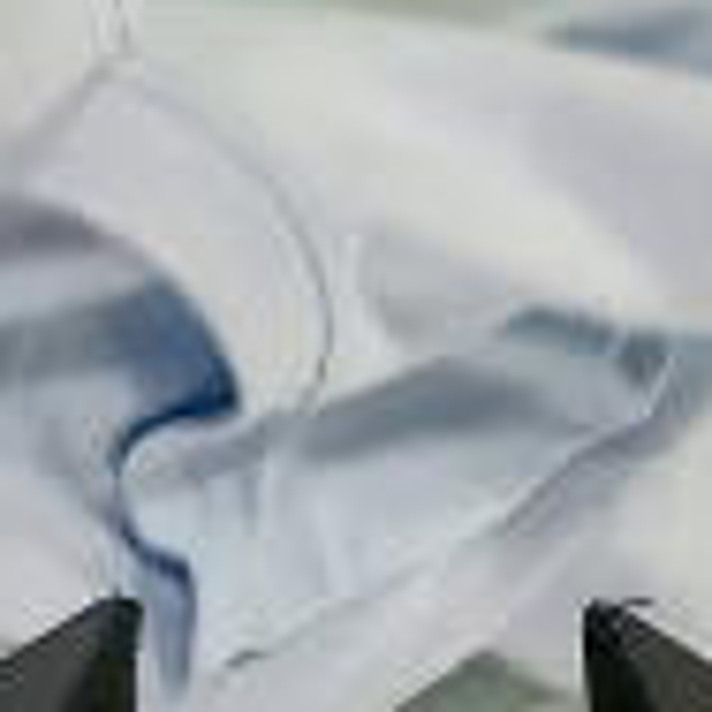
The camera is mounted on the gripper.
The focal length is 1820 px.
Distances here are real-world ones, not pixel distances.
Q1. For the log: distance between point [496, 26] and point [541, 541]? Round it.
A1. 0.13 m

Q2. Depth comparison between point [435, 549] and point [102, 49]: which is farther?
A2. point [435, 549]

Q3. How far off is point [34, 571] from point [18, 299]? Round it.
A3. 0.05 m

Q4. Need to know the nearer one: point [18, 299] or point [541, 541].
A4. point [18, 299]

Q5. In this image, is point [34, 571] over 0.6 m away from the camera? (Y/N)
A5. N

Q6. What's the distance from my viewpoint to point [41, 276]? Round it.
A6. 0.34 m

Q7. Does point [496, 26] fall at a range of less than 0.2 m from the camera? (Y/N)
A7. N

